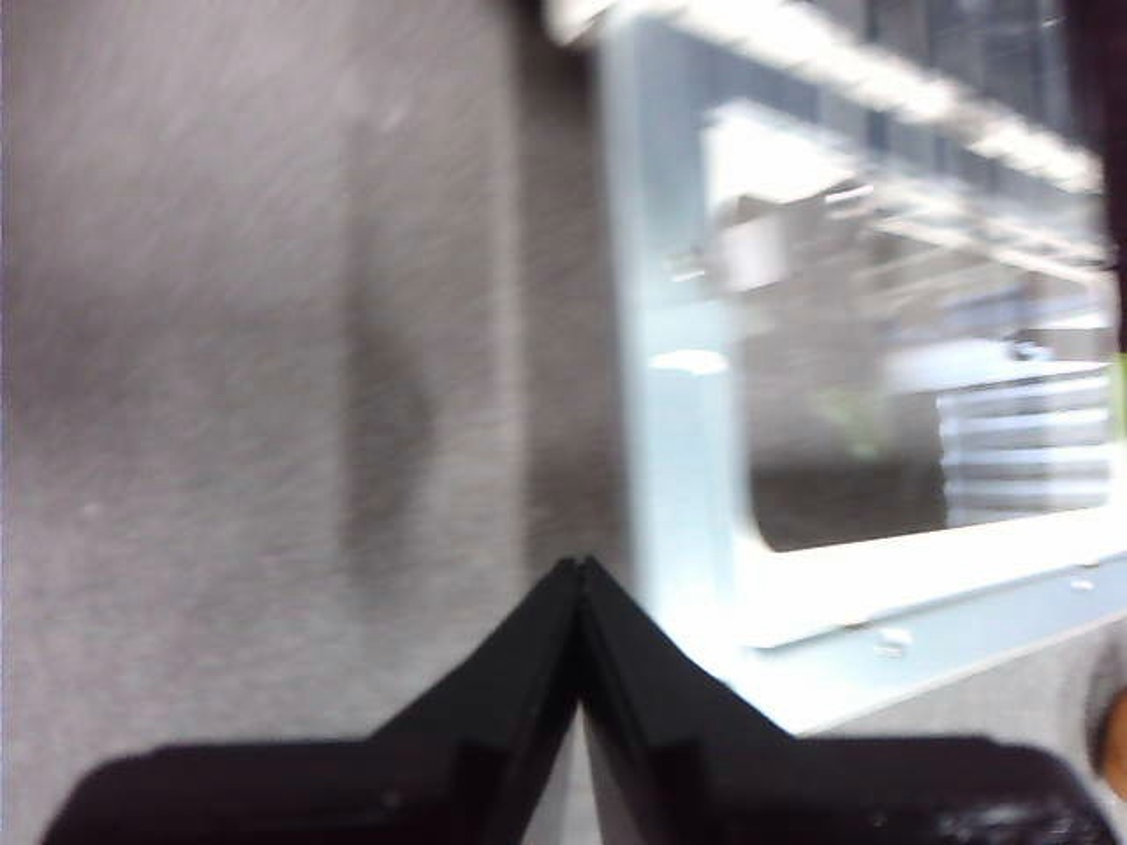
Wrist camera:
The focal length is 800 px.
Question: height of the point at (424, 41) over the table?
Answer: 0.0 inches

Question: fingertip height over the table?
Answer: 2.8 inches

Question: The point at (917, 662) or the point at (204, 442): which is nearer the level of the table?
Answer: The point at (204, 442)

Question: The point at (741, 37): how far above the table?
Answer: 1.8 inches

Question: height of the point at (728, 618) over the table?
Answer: 1.9 inches

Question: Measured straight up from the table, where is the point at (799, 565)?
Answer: 1.8 inches

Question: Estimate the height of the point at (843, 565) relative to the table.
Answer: 1.8 inches

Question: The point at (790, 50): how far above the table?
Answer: 1.8 inches

